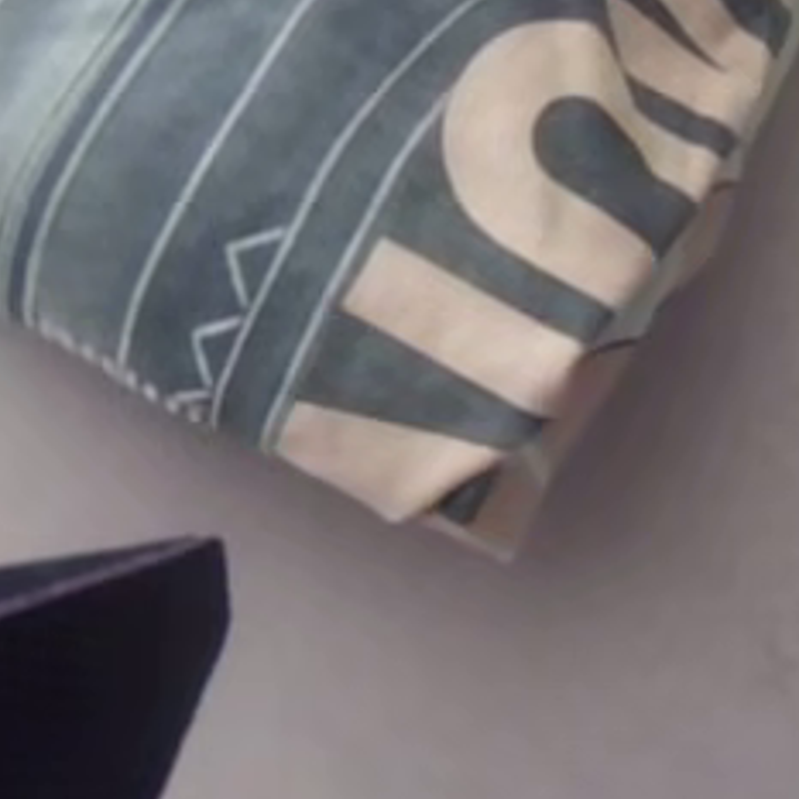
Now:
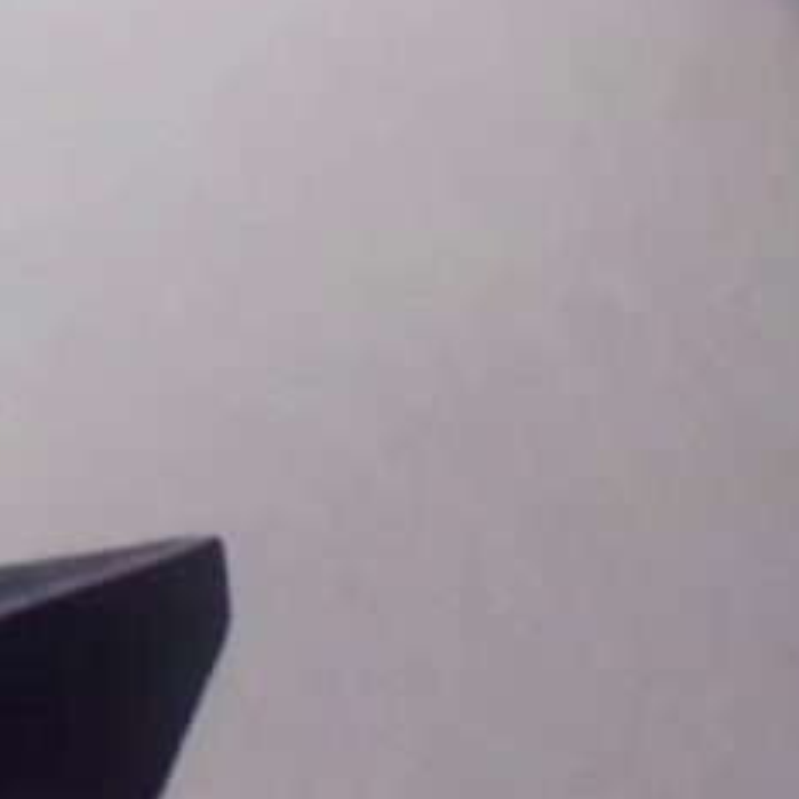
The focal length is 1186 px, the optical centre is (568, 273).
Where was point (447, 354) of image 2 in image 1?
hidden
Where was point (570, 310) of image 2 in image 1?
hidden
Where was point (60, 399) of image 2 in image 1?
out of view
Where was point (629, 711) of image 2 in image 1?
[531, 650]
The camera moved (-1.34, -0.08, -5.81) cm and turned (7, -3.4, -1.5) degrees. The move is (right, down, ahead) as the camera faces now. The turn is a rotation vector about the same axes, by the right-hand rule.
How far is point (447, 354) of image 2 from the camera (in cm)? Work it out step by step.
In image 1: hidden, so can't triangulate
Depth ~ 34.3 cm
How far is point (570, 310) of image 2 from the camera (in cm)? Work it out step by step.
In image 1: hidden, so can't triangulate
Depth ~ 35.9 cm
